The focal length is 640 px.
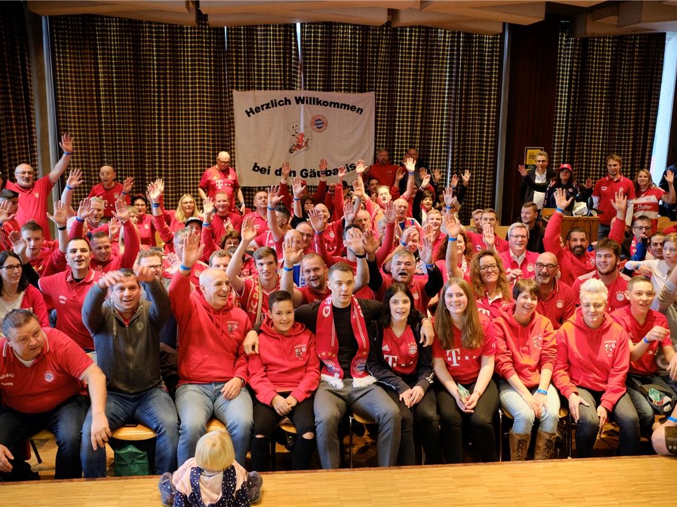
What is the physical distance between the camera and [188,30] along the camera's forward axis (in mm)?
8552

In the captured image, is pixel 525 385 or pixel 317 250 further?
pixel 317 250

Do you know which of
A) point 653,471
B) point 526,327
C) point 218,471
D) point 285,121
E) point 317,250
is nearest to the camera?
point 218,471

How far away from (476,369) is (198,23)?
655 cm

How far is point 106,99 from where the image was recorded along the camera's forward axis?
8.37m

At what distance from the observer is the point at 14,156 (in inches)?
278

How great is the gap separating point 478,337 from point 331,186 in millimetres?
5488

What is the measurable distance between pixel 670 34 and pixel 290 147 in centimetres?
616

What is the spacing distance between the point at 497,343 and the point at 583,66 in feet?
24.0

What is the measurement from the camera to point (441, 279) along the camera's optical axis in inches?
171

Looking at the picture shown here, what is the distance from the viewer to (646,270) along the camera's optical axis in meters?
4.78

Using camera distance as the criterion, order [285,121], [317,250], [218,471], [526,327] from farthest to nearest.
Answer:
[285,121] → [317,250] → [526,327] → [218,471]

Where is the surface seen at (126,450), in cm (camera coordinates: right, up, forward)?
(-110, -103, 333)

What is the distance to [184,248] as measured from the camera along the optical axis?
347cm

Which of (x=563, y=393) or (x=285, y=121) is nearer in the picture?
(x=563, y=393)

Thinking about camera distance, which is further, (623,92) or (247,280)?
(623,92)

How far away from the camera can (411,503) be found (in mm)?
2974

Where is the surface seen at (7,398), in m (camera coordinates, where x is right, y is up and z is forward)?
(-1.68, -0.74, 3.27)

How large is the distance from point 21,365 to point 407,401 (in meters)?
2.03

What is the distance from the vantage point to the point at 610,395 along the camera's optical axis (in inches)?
143

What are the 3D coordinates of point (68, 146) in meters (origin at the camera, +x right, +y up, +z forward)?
(-2.60, 1.04, 6.19)

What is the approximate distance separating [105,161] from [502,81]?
579 centimetres

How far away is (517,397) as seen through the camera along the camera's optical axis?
11.9 ft
